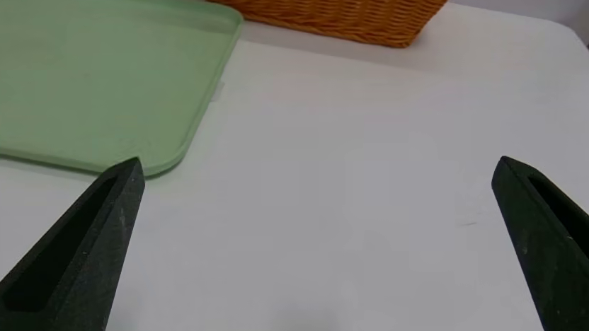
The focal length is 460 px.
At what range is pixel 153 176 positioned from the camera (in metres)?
0.306

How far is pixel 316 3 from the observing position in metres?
0.471

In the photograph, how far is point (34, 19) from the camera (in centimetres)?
43.5

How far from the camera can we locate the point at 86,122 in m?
0.334

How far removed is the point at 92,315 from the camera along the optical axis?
0.275 feet

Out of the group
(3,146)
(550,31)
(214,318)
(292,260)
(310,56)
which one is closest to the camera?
(214,318)

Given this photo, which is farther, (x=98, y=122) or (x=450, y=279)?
(x=98, y=122)

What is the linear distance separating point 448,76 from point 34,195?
1.258ft

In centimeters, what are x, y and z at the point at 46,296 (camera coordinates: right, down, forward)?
(-4.4, 2.3, 7.8)

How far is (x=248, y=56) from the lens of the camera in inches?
17.45

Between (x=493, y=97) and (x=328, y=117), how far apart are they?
0.174 metres

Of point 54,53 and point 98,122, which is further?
point 54,53

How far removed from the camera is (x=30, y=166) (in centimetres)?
29.5

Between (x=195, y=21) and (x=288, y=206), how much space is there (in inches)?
10.37

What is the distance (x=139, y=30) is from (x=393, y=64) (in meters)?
0.253

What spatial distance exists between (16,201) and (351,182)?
0.714 feet

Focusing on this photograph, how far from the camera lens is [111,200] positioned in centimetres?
9.7

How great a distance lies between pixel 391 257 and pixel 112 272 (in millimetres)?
213

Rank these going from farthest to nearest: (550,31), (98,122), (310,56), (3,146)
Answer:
(550,31)
(310,56)
(98,122)
(3,146)

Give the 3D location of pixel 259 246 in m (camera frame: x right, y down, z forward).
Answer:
(-0.021, 0.049, 0.274)

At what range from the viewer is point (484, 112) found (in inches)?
16.77

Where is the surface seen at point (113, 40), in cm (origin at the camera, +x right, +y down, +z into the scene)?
(-16.8, -11.6, 42.6)

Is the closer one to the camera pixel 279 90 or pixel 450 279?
pixel 450 279
